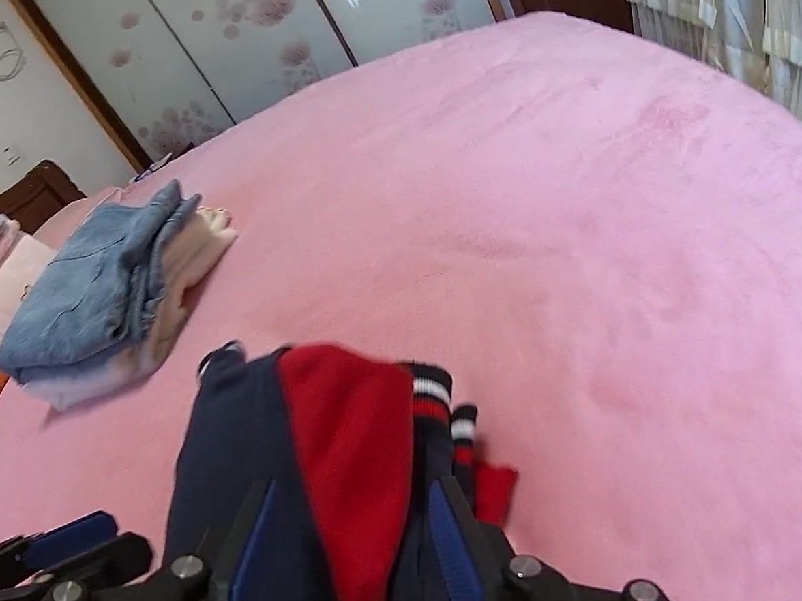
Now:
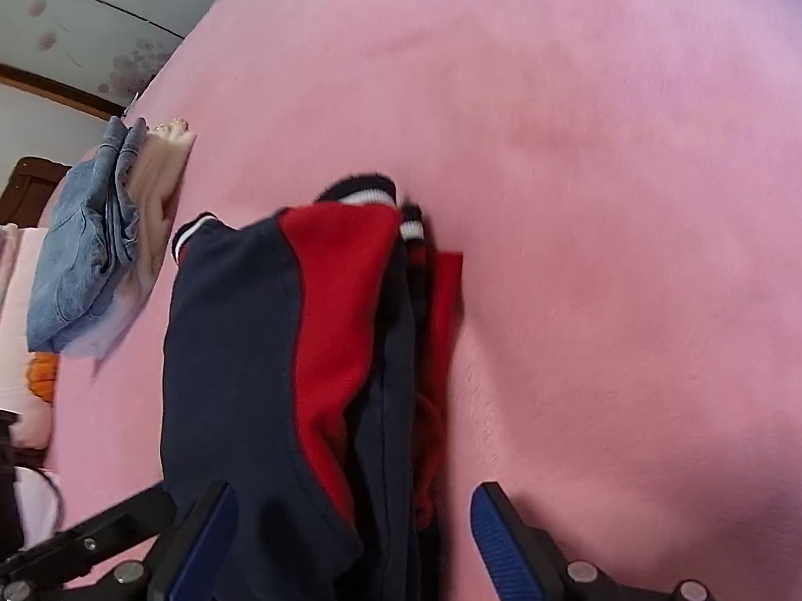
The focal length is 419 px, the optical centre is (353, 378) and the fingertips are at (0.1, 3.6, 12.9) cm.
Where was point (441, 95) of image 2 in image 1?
[528, 320]
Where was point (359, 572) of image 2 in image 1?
out of view
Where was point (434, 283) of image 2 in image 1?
[478, 487]
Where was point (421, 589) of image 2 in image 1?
out of view
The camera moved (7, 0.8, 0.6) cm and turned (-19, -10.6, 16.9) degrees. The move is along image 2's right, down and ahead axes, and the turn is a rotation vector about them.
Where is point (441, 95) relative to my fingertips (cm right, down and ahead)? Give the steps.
Match in image 1: (528, 320)
Lens distortion: noticeable, but triangulation still works here
Without the rotation = (528, 320) rotated by (19, 10.6, -16.9) degrees = (606, 74)
Parallax in x = 606 − 441 = 165 px
Pixels from centre = 606 − 353 = 253 px
Depth = (focal length × move right − pixels from centre × move ahead) / parallax = (419 × 7 − 253 × 0.6) / 165 = (2933 − 151.8) / 165 = 2781.2 / 165 = 16.9 cm
Right of the camera ≈ 4.3 cm
Down from the camera ≈ -14.0 cm
Offset = (right, down, depth) − fingertips = (4.3, -14.0, 16.9) − (0.1, 3.6, 12.9) = (4.2, -17.6, 4.0) cm
If I closed now, would that point be between the fingertips? no
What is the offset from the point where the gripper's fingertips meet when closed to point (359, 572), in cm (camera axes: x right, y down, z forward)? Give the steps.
Match in image 1: out of view, so can't triangulate
Estimated depth ≈ 12.4 cm
Right of the camera ≈ 0.2 cm
Down from the camera ≈ 6.2 cm
Offset = (right, down, depth) − fingertips = (0.2, 6.2, 12.4) − (0.1, 3.6, 12.9) = (0.1, 2.6, -0.5) cm
If I closed now, would that point be between the fingertips? no
